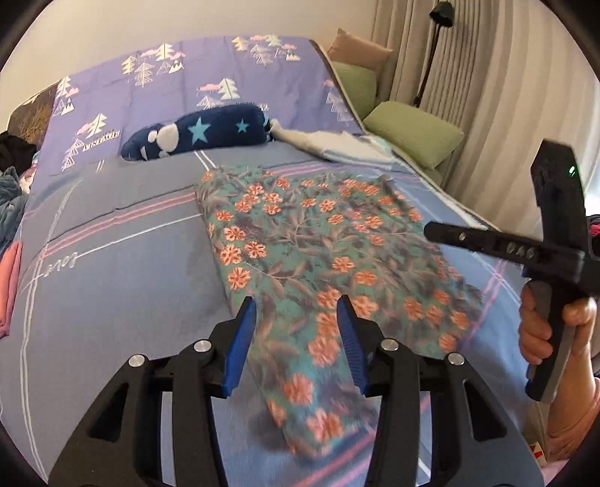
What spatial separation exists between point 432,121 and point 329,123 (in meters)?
0.530

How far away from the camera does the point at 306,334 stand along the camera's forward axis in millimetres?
132

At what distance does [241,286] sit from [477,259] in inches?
13.55

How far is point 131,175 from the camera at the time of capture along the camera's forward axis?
317mm

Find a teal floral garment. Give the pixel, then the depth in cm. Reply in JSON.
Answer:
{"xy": [323, 244], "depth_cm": 21.3}

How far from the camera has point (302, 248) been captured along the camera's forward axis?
0.666 ft

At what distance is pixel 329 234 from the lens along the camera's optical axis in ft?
0.740

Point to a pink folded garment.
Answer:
(9, 277)

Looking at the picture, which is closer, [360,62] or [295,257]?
[295,257]

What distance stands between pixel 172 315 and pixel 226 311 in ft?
0.148

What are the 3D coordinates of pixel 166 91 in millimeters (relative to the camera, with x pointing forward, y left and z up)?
(695, 546, 640)

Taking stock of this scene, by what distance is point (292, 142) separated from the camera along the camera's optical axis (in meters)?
0.459

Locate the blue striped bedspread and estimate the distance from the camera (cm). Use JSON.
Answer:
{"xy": [113, 270], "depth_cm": 18.0}

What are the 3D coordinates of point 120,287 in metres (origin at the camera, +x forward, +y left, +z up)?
(0.167, 0.165, -0.042)

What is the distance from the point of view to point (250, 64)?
33.63 inches

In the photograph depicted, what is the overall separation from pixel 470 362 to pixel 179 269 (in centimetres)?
29.0

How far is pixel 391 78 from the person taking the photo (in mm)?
1160

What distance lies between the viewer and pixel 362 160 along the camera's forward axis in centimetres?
44.6

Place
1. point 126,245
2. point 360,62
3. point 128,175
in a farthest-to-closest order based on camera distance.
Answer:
point 360,62, point 128,175, point 126,245

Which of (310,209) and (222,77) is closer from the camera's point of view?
(310,209)
